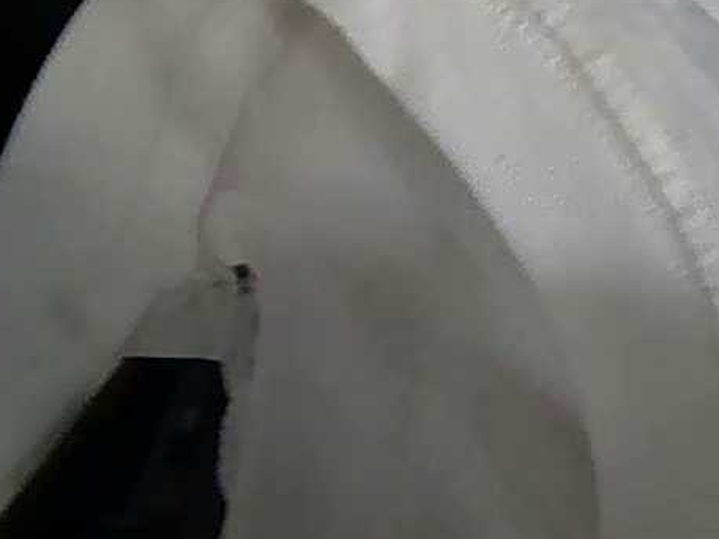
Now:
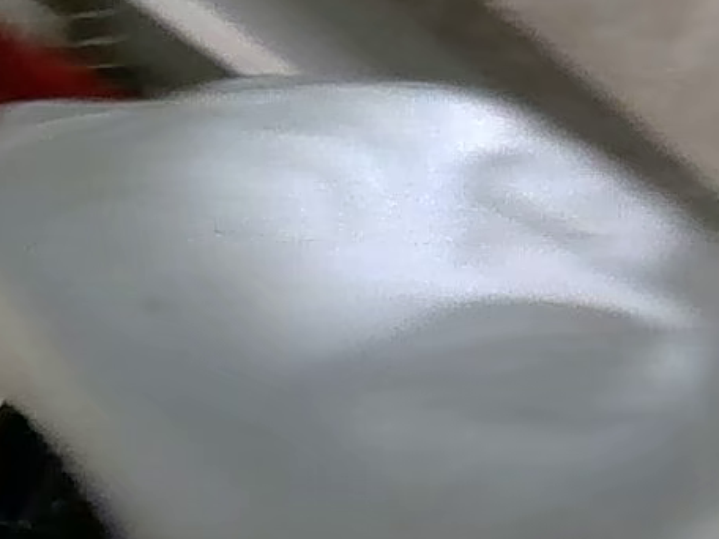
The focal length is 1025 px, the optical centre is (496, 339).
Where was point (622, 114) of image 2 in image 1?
out of view
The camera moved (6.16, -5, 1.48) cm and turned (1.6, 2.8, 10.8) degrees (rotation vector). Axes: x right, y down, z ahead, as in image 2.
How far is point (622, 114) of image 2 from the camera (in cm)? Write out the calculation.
In image 1: out of view, so can't triangulate
Depth by eye ≈ 32.5 cm
